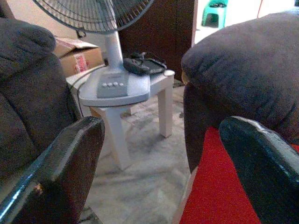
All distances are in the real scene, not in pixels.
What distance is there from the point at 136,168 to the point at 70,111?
1.311 feet

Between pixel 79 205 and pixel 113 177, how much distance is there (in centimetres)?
80.3

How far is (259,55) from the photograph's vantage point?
1.109 feet

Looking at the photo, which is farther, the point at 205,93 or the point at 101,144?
the point at 205,93

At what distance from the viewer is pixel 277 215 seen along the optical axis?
6.2cm

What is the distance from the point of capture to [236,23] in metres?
0.46

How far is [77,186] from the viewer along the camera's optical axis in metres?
0.07

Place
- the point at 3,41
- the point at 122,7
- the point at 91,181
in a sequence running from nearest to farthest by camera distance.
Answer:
the point at 91,181 → the point at 122,7 → the point at 3,41

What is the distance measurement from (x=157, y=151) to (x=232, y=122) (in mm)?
843

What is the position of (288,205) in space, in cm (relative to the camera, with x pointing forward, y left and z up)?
(5.8, -4.3, -2.9)

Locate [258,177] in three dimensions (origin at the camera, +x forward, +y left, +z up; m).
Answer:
(0.071, -0.041, -0.025)

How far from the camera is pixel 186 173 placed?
2.666 ft

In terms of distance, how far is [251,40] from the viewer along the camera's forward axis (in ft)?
1.20

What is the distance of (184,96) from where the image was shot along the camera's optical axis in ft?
1.65

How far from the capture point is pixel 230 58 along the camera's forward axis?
35.0cm

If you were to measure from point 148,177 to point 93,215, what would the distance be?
253mm

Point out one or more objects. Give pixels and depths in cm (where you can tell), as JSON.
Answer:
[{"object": "cardboard box", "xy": [76, 54], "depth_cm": 86.9}, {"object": "pillow", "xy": [220, 195]}]

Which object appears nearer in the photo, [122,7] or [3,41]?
[122,7]
